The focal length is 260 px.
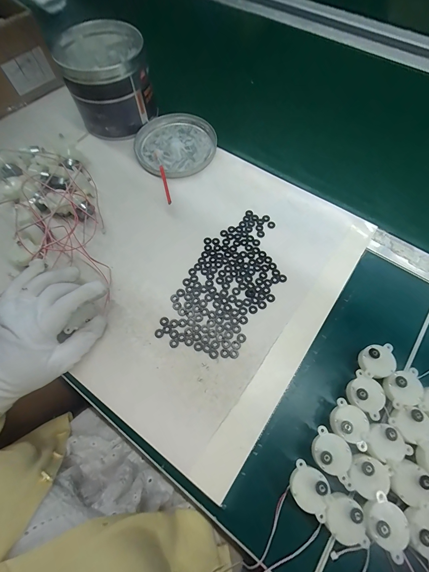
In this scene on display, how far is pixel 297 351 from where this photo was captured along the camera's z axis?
0.986ft

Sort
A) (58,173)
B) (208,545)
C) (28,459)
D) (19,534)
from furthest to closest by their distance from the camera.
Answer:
(58,173) → (208,545) → (28,459) → (19,534)

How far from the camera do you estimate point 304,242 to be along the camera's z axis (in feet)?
1.17

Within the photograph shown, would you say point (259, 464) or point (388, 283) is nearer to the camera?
point (259, 464)

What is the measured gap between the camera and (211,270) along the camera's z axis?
0.34m

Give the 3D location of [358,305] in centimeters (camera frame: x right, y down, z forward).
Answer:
(17.6, 2.4, 32.3)

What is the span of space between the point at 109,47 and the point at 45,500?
59.9 centimetres

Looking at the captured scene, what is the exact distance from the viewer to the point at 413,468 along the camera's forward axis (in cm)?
23.0

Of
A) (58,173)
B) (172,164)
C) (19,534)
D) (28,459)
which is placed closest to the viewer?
(19,534)

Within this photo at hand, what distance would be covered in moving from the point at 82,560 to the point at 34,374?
16.0 centimetres

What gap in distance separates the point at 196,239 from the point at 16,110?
16.17 inches

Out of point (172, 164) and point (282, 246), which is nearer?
point (282, 246)

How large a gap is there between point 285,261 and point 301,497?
245mm

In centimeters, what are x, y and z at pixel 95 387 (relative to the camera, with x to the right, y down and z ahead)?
(-12.7, 10.9, 28.3)

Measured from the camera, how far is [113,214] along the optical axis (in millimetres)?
384

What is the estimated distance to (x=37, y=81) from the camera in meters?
0.46

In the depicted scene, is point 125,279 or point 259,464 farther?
point 125,279

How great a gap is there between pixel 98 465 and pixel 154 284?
0.23m

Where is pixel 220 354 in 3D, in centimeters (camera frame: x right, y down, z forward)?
(0.7, 7.8, 30.0)

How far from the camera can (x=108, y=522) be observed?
0.719 ft

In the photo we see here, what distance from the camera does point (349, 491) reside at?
0.23 meters

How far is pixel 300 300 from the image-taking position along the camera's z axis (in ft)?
1.07

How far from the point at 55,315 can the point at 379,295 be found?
37.3cm
